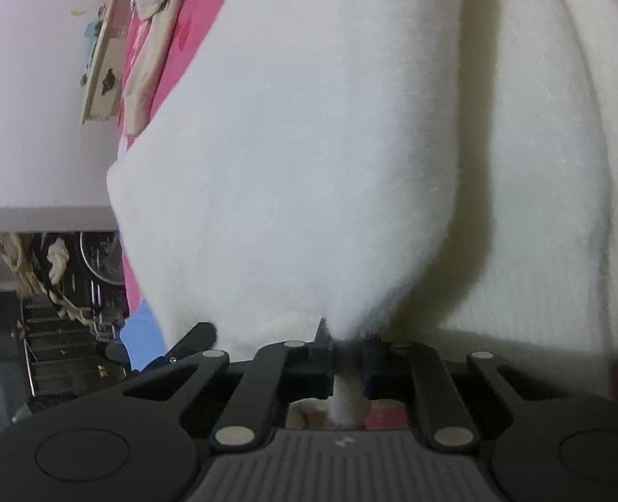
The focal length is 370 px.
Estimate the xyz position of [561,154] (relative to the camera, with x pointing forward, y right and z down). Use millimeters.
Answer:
(85, 71, -28)

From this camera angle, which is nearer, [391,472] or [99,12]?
[391,472]

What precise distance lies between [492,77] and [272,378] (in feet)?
0.356

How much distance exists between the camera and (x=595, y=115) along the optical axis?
7.5 cm

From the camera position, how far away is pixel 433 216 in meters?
0.104

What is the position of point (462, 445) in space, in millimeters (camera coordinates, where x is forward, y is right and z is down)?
(54, 26, 34)

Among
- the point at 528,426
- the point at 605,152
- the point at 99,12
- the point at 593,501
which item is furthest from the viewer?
the point at 99,12

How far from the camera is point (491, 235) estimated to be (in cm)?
10.1

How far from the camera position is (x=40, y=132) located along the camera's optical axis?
4.307 feet

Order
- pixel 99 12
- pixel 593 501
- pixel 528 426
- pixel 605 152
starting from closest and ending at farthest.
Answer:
pixel 593 501 < pixel 528 426 < pixel 605 152 < pixel 99 12

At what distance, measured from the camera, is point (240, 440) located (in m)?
0.059

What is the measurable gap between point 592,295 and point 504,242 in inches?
1.24

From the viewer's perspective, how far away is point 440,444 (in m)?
0.055

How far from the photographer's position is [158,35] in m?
0.431

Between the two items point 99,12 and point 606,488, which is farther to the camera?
point 99,12

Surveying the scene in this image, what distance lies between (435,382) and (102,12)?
1.609 metres

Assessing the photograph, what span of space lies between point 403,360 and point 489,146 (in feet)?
0.232

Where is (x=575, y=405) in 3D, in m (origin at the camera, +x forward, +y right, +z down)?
(0.056, 0.053, 0.031)

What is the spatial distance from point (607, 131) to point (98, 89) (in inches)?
58.52

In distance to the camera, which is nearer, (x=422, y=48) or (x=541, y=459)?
(x=541, y=459)

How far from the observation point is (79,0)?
0.966 metres

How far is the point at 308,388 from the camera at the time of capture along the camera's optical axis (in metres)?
0.092

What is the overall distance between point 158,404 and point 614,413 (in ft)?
0.305
